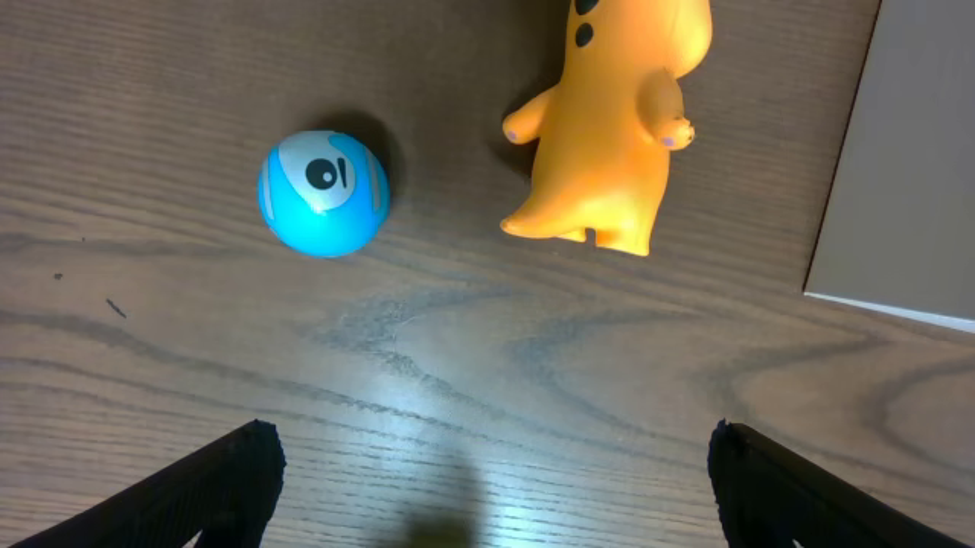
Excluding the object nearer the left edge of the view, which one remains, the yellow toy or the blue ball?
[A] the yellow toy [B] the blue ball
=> A
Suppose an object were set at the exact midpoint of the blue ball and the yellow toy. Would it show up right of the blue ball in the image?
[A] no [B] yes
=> B
